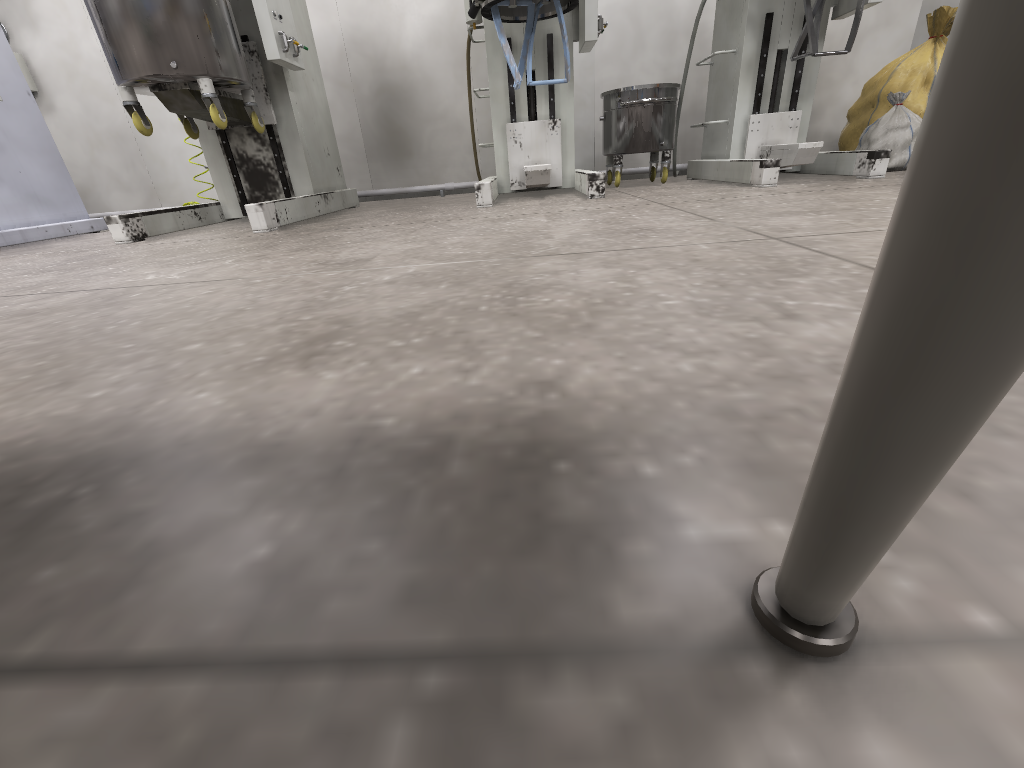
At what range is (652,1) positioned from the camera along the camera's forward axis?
13.037 feet

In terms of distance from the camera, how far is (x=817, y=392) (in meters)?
0.50

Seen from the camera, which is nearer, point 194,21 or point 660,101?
point 194,21

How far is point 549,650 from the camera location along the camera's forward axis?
25.9 cm

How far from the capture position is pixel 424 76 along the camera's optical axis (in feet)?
13.94

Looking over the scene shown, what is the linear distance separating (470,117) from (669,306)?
12.904ft

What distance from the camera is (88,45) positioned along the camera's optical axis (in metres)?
4.19

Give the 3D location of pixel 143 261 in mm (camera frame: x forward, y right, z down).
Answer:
(1886, -1547, -514)

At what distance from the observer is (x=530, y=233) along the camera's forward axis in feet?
5.74

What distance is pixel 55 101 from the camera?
4393mm

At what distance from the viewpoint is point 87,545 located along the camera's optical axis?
36.7 cm

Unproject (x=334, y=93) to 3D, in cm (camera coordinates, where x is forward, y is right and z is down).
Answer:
(432.3, -170.8, -279.5)

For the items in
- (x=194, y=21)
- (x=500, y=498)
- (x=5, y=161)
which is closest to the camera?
(x=500, y=498)

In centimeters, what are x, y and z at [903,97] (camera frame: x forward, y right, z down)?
(294.7, 256.8, -187.9)

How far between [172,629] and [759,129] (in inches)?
157.17

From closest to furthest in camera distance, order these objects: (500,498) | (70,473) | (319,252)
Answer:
(500,498) → (70,473) → (319,252)

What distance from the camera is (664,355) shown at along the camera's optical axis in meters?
0.62

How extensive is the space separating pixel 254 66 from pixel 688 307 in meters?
3.59

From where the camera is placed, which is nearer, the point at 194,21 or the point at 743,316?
the point at 743,316

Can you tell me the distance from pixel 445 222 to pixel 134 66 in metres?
1.82

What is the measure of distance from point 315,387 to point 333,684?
1.409 feet

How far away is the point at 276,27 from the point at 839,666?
3782 mm
